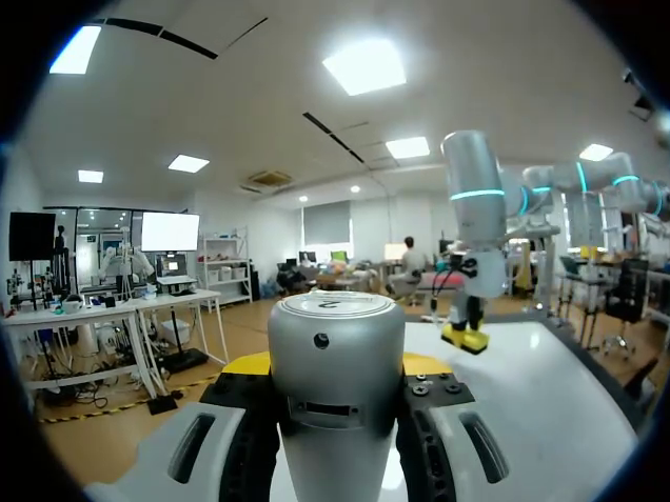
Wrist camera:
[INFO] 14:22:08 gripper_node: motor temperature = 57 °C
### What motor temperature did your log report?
The log reported a motor temperature of 57 °C.

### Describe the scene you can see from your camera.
I'm in a bright indoor lab or workshop, with a silver cylindrical object right in front of me between gripper fingers. Another robot arm reaches over a white work surface on the right, while tables with equipment and a white shelving unit stand on the left. A person is further back in the room near some cluttered desks.

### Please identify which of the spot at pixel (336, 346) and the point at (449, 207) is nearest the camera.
the spot at pixel (336, 346)

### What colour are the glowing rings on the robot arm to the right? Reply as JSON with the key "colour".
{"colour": "cyan"}

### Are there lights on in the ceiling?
Yes, several are on.

